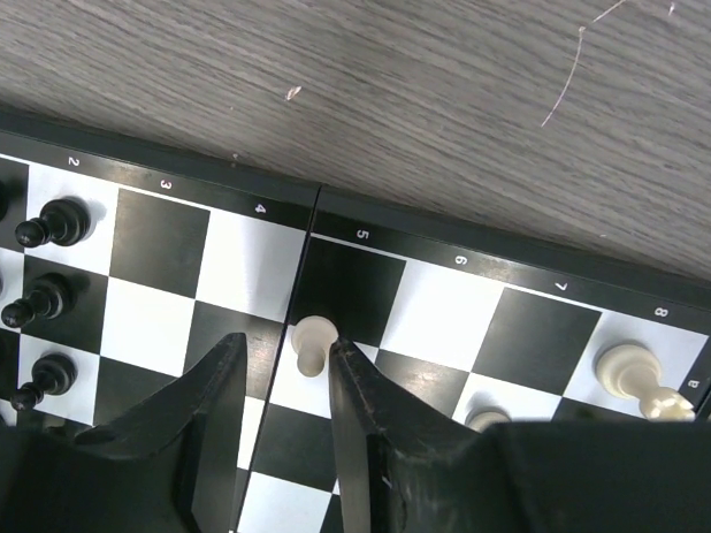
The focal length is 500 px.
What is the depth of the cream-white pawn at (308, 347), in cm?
16.4
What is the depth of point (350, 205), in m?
0.156
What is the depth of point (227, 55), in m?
0.161
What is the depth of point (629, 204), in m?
0.159
